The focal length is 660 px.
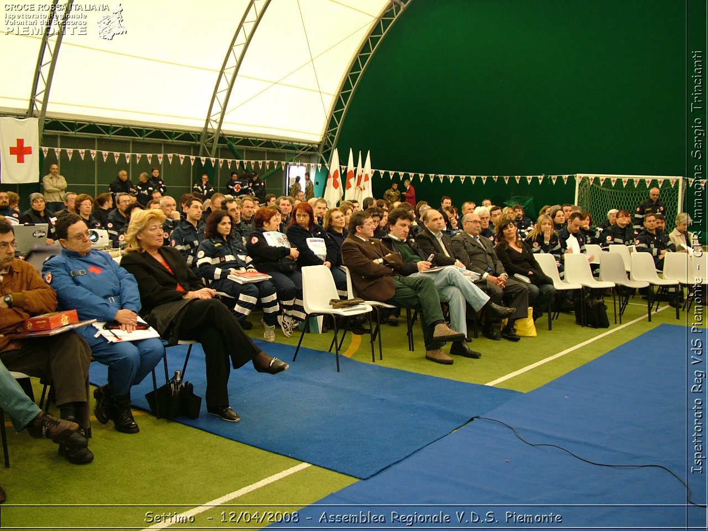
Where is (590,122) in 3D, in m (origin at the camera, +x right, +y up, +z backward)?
(5.60, 3.39, -15.59)

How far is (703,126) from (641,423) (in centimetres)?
1097

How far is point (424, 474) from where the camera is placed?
3180 mm

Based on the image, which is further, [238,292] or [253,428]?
[238,292]

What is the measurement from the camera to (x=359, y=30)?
17.4 m

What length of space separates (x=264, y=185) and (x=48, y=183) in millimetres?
5786

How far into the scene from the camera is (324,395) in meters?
4.41

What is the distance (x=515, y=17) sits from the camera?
16.4 m

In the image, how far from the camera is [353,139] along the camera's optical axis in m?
19.8

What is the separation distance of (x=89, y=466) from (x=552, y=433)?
2.49 metres

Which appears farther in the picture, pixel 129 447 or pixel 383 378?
pixel 383 378

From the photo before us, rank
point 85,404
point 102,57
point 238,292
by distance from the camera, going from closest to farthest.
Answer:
point 85,404 → point 238,292 → point 102,57

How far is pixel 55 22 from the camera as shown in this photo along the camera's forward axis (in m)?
12.2

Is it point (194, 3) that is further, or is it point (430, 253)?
point (194, 3)

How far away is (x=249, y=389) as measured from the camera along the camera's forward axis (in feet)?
14.9

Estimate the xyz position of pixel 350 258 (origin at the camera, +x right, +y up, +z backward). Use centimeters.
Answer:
(-3, 6, -570)

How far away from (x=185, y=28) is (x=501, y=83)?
7.90 meters

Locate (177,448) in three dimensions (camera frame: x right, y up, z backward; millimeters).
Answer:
(-925, -963, -3459)

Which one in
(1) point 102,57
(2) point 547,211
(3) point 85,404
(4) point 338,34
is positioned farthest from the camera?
(4) point 338,34

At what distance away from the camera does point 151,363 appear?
3699mm

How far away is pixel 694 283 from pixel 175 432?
6559mm

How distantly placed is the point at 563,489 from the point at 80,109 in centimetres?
1373

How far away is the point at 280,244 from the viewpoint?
21.0 ft
